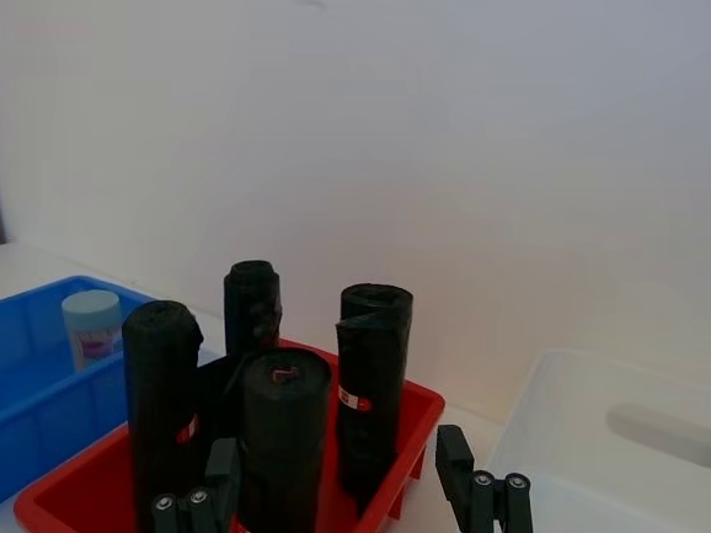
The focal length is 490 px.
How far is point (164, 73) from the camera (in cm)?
53.3
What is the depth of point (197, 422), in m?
0.295
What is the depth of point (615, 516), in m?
0.360
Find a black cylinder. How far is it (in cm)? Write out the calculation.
Pixel: (162, 337)
Edges: (128, 424), (197, 419)
Size in the image = sqrt((197 - 128)^2 + (424 - 419)^2) = 69 px
Actual size ≈ 3.9 cm
Distance = focal length * actual size / size in the image = 490 * 3.9 / 69 = 27.7 cm
